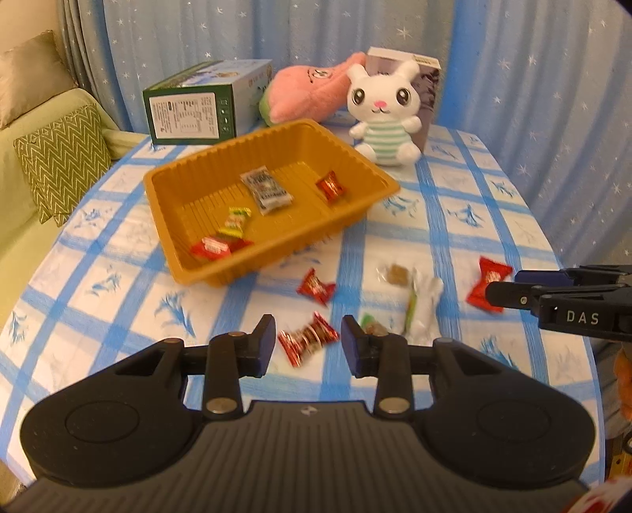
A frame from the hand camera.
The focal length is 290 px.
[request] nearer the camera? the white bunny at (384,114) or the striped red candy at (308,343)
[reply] striped red candy
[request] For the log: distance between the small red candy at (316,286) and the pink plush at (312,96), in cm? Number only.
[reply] 39.1
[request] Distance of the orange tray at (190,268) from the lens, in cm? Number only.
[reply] 27.3
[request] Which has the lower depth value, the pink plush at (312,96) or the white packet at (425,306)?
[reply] white packet
